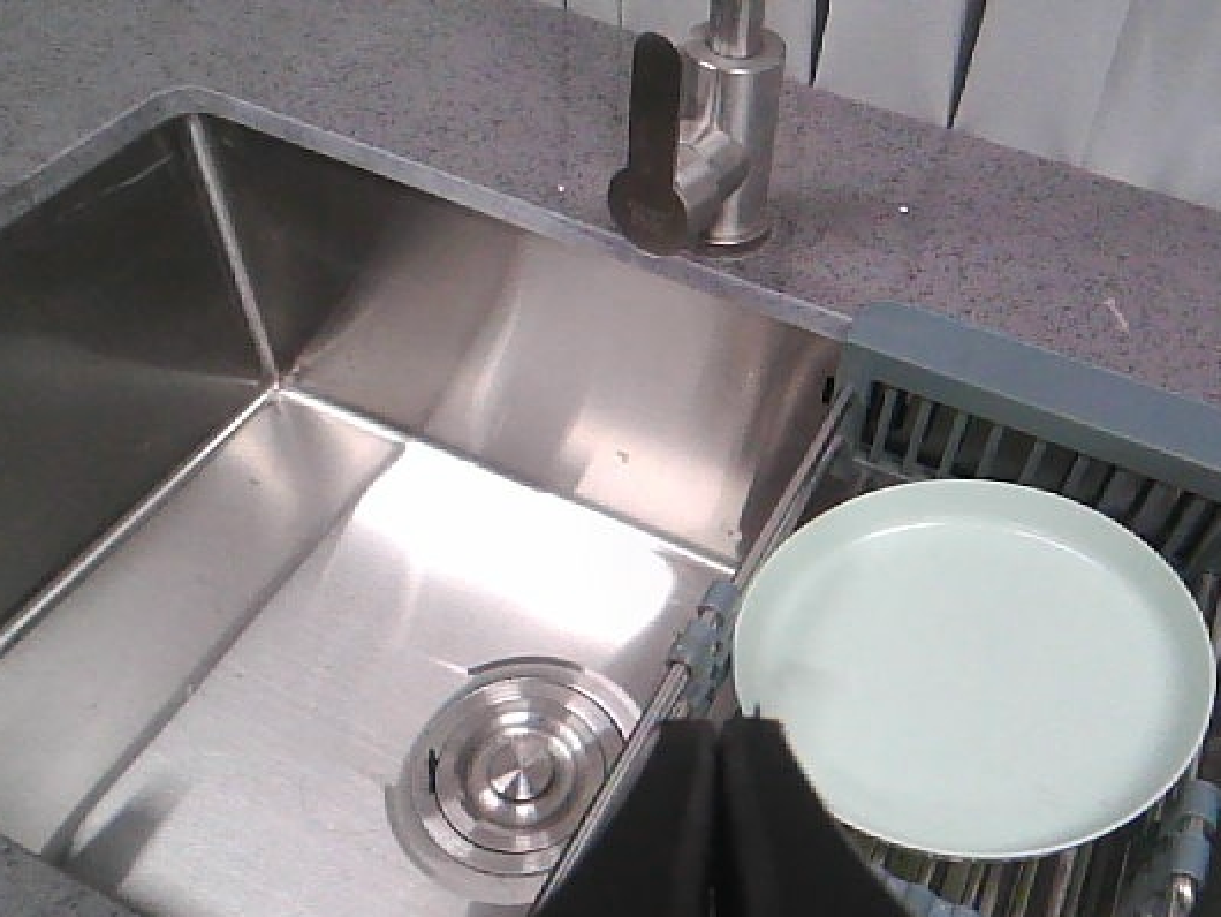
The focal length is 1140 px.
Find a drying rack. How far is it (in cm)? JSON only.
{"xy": [1070, 413], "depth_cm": 48.6}
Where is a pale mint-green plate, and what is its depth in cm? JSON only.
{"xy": [973, 662], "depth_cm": 46.0}
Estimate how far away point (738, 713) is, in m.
0.453
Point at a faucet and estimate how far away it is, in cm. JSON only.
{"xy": [703, 139], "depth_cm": 49.0}
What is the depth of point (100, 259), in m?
0.586
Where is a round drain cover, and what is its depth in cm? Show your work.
Location: (517, 770)
Endpoints: (436, 879), (573, 663)
Apparent size = sqrt((573 - 436)^2 + (879 - 663)^2) = 256 px
Physical size ≈ 13.1 cm
Distance from the camera = focal length * physical size / apparent size = 1140 * 13.1 / 256 = 58.3 cm
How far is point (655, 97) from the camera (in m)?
0.444
